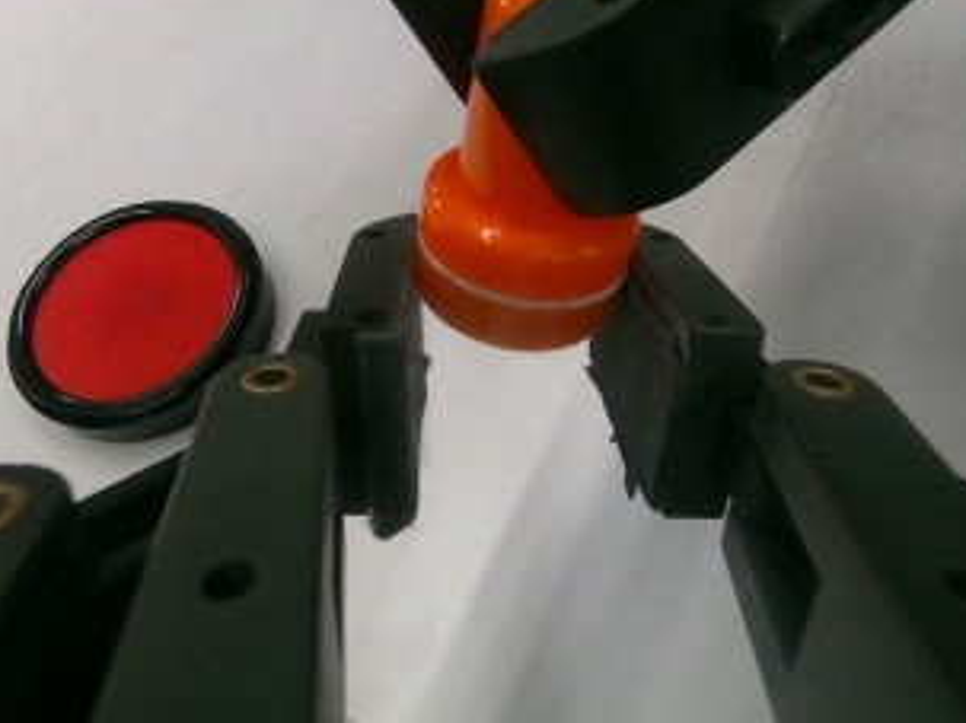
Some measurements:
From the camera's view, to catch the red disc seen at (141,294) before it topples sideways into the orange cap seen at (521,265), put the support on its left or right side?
Right.
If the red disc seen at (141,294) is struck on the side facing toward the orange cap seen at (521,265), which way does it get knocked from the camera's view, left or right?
Left.
